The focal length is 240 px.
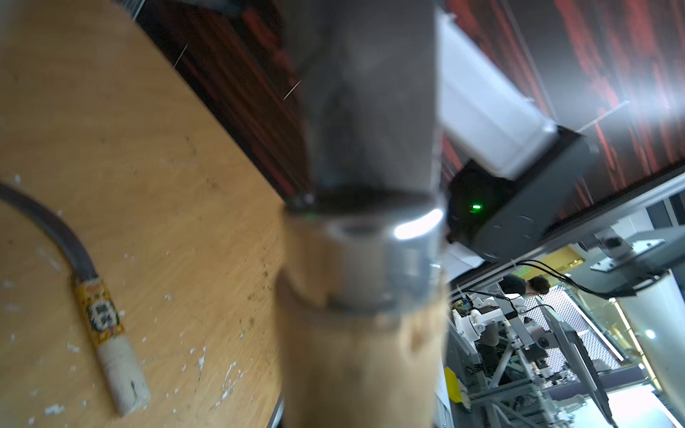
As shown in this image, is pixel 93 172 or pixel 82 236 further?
pixel 93 172

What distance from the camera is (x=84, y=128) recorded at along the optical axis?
324 mm

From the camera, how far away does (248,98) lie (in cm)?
57.2

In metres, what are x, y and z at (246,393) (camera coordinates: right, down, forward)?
(-0.141, 0.222, 0.322)

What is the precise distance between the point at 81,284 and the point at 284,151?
1.454 feet

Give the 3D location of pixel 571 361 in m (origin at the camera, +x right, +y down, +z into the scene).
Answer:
(0.448, 0.276, 0.487)

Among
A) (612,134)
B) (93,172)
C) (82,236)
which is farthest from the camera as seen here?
(612,134)

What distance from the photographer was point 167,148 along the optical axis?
414 millimetres

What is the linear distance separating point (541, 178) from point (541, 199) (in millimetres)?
19

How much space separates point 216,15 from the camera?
1.693 feet

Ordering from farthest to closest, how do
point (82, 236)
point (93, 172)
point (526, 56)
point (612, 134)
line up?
point (612, 134), point (526, 56), point (93, 172), point (82, 236)

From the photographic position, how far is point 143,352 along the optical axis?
26.0cm

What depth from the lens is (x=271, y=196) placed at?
582 mm

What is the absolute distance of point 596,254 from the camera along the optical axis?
1.887 feet

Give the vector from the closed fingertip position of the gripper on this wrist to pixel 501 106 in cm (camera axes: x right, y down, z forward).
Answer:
(10.1, -12.0, 6.6)

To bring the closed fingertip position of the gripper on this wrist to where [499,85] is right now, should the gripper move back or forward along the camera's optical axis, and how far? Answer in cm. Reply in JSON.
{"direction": "forward", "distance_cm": 6.2}

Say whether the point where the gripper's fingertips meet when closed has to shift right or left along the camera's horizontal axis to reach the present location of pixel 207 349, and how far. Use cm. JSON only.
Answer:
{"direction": "left", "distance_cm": 18.7}

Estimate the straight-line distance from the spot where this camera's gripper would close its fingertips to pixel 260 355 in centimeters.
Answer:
33.6

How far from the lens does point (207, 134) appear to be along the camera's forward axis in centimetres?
50.7

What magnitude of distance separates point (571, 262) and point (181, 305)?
32.87 inches

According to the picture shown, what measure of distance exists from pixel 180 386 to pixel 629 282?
2.384 ft

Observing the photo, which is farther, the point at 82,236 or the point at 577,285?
the point at 577,285

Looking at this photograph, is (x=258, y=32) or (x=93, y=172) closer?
(x=93, y=172)

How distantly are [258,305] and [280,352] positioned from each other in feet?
1.190

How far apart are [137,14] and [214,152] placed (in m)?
0.351

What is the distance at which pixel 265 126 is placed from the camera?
0.593 m

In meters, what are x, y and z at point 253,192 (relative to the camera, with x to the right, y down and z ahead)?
(-0.218, -0.050, 0.536)
